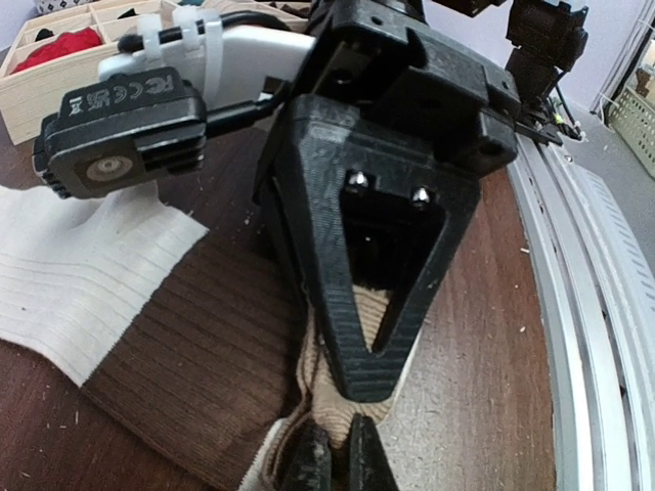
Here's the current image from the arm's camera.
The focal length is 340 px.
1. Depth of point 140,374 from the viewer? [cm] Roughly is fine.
I'd estimate 10 cm.
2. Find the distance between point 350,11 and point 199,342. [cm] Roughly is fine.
approx 11 cm
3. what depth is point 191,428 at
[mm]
It's about 92 mm away.
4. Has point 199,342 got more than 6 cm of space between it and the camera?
yes
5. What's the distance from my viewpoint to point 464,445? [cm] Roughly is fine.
Estimated at 11 cm.
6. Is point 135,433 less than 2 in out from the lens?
no
